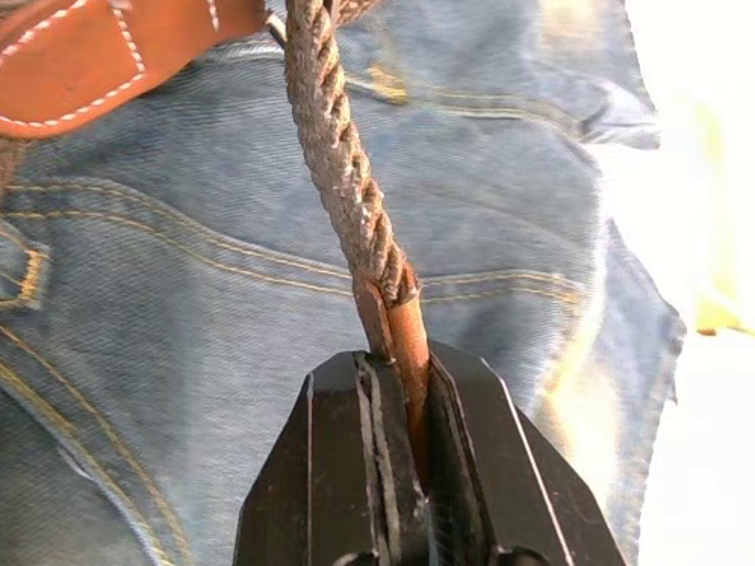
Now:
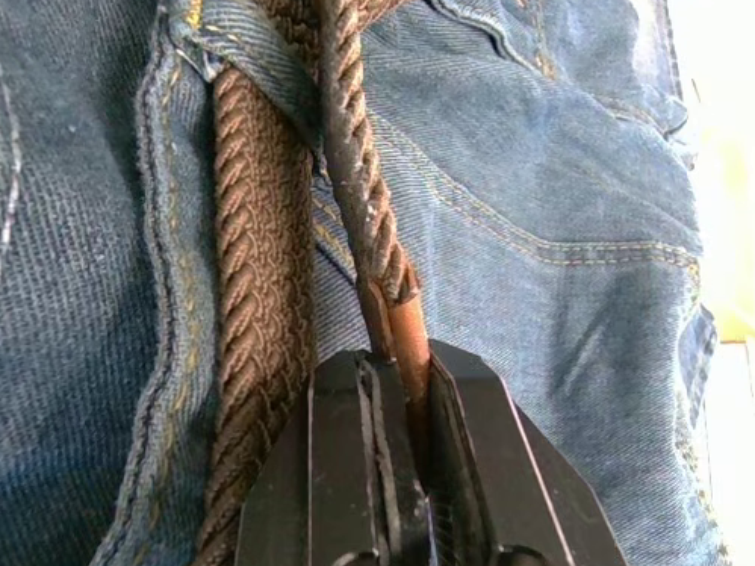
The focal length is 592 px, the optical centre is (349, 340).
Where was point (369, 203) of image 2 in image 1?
moved
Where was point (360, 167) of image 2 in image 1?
moved
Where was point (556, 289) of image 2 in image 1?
hidden
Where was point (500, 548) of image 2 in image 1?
on the gripper
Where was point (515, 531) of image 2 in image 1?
on the gripper
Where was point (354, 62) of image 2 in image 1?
moved
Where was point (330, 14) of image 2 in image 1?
moved
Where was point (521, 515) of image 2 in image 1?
on the gripper
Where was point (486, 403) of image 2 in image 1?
on the gripper
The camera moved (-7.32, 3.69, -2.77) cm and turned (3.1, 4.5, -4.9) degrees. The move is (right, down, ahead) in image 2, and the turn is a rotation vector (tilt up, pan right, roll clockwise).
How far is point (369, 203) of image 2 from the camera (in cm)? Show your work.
In image 1: it moved, so can't triangulate
Estimated depth ≈ 8.2 cm
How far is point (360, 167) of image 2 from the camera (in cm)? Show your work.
In image 1: it moved, so can't triangulate
Estimated depth ≈ 8.4 cm
